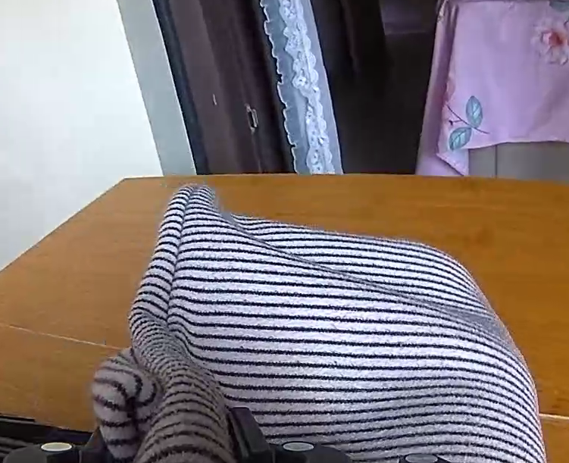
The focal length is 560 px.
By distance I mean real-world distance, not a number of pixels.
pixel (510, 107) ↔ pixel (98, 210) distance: 96.4 cm
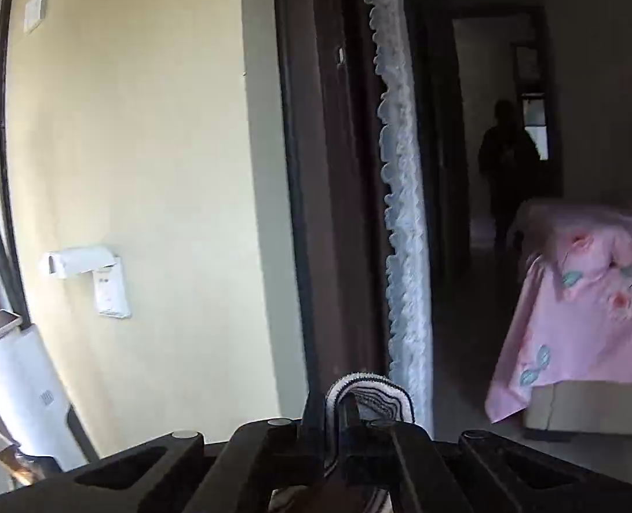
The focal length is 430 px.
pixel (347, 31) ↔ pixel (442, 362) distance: 149.8 cm
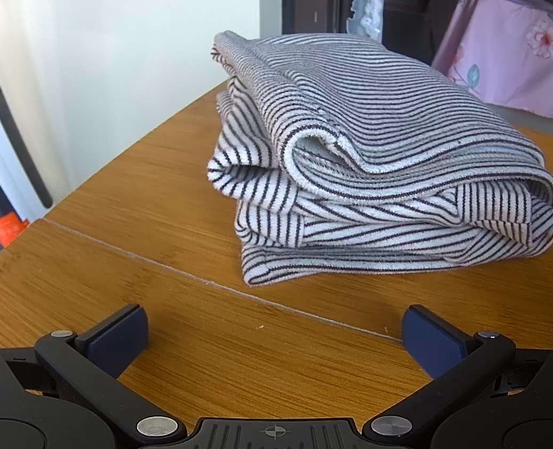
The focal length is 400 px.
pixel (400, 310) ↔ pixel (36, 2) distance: 73.1 cm
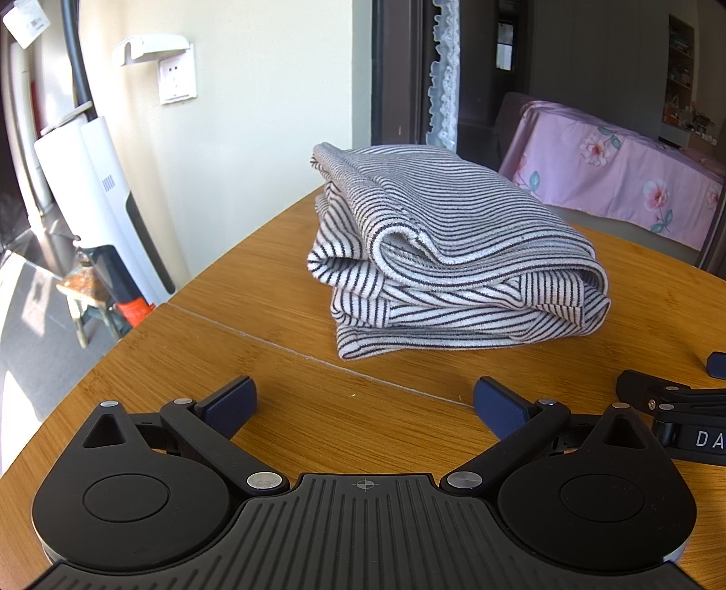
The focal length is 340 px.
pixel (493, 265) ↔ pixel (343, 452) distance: 11.0 cm
